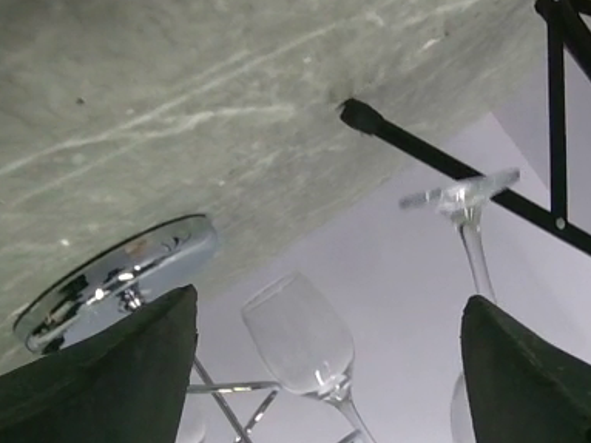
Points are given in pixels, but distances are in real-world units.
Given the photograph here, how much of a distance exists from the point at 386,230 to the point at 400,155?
0.806ft

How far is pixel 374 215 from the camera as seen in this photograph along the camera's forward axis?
1.01 metres

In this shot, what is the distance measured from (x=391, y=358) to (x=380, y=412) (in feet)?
0.29

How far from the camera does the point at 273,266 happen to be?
100.3cm

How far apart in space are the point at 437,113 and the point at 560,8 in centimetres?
27.3

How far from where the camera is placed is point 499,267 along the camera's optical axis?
1001 millimetres

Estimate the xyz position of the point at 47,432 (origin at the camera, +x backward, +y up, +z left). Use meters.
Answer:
(-0.079, -0.027, 0.031)

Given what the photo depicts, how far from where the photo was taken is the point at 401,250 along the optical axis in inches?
39.64

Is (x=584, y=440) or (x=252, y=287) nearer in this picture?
(x=584, y=440)

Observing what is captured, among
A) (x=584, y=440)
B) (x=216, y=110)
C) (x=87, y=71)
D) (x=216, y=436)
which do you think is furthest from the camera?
(x=216, y=436)

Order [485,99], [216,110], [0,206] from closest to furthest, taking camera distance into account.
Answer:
[0,206] → [216,110] → [485,99]

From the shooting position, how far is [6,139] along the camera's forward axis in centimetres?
19.7

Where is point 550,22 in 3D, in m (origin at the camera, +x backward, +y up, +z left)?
(-0.398, 0.136, -0.174)

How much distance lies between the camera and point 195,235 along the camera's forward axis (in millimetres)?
421

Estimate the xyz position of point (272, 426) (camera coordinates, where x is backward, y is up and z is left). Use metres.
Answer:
(-0.983, -0.333, 0.036)

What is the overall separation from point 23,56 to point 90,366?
104 mm

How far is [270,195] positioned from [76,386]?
437mm

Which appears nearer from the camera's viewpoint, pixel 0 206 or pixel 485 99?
pixel 0 206

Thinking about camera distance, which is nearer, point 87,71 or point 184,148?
point 87,71

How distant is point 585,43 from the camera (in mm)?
396

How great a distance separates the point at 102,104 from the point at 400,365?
85.8 cm

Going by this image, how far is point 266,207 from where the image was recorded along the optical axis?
22.04 inches

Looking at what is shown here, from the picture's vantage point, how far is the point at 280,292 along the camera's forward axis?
0.52m
